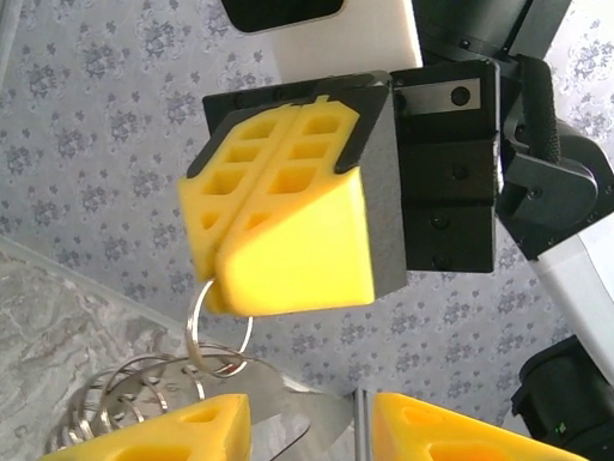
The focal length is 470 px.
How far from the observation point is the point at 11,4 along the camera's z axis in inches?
22.31

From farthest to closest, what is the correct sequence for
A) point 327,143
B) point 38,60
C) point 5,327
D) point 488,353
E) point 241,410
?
point 488,353, point 38,60, point 5,327, point 327,143, point 241,410

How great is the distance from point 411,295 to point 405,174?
24.32 inches

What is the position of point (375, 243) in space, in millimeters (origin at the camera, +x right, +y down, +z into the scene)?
(17, 3, 116)

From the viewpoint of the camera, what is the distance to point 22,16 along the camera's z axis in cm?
58.1

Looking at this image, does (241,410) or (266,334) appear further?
(266,334)

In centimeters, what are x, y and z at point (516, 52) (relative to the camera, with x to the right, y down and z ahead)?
(9.4, -8.0, 21.1)

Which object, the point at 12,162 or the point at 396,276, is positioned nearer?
the point at 396,276

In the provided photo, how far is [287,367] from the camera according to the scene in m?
0.834

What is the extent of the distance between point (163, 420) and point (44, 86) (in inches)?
26.52

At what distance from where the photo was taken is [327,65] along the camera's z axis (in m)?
0.164

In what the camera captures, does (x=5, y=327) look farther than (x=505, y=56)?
Yes

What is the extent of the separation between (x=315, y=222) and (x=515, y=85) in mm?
163

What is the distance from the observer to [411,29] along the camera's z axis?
154 millimetres

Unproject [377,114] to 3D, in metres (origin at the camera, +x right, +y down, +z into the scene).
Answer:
(0.018, -0.030, 0.121)

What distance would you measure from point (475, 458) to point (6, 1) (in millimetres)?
697

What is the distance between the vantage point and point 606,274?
0.279m

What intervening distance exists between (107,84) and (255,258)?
0.609 m

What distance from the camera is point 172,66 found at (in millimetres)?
603

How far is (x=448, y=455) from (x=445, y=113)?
0.112 meters

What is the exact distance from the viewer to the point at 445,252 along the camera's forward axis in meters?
0.158

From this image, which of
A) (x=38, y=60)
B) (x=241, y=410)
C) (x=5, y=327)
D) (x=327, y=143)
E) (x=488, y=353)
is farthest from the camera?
(x=488, y=353)

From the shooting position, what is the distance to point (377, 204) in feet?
0.386
